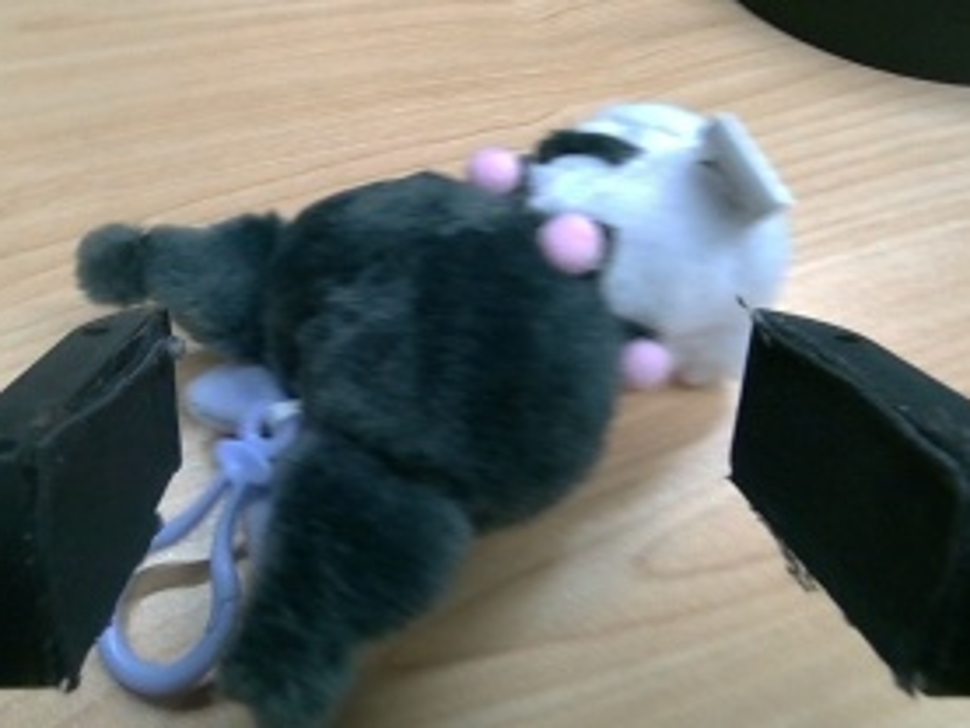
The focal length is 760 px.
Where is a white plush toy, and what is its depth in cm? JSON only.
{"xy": [660, 190], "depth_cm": 13.2}
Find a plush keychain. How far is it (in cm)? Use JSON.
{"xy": [439, 348], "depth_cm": 12.0}
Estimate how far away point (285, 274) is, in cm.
13.6
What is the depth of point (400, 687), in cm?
13.0
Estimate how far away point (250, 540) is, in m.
0.135
